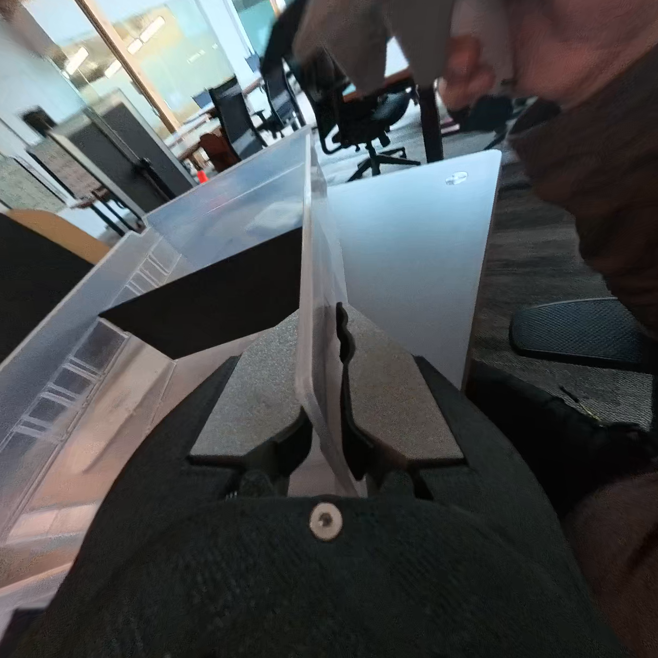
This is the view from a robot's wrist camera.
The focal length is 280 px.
camera depth of the surface at (354, 62) (inches)	6.5
est. distance the surface at (203, 423) to the surface at (612, 354) (inches)	15.5
camera range gap the surface at (160, 80) over the surface at (203, 423) (inches)	184.0
dist the surface at (160, 80) to the surface at (354, 62) (inches)	268.0
